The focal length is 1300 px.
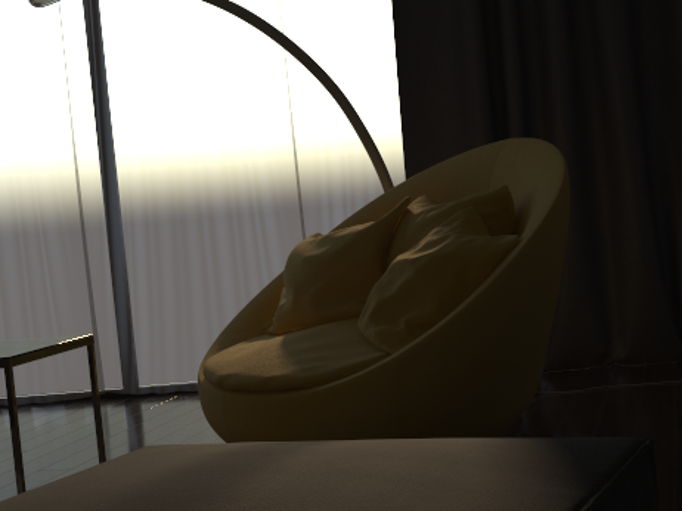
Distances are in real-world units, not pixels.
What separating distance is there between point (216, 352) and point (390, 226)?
2.50 feet

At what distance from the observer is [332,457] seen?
2044 mm

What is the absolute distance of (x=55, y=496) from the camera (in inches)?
79.0

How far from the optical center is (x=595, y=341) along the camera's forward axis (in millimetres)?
5773

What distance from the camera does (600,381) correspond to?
5.43 meters

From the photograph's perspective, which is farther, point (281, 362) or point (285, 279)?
point (285, 279)

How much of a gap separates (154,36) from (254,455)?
4.47 m

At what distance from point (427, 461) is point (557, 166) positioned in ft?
6.67

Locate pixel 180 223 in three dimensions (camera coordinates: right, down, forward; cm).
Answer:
(-78, -15, 630)

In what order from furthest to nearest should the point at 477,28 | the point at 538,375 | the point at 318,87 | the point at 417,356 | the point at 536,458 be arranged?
the point at 318,87 → the point at 477,28 → the point at 538,375 → the point at 417,356 → the point at 536,458

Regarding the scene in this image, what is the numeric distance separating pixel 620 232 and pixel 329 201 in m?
1.36

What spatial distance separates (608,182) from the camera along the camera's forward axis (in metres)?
5.72

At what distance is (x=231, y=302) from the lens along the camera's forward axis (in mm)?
6297

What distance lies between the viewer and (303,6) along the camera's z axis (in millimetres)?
6186

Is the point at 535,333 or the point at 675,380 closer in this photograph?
the point at 535,333

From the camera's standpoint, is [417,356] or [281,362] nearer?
[417,356]

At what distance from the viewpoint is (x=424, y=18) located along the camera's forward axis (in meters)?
5.75

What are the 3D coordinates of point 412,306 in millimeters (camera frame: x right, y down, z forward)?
(203, 145, 3697)

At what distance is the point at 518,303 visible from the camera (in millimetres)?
3508

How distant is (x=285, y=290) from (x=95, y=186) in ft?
7.12

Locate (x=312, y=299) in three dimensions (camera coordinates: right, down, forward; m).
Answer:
(-0.09, 0.14, 4.24)

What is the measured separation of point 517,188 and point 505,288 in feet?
2.41

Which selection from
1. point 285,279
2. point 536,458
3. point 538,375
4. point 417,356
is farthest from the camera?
point 285,279
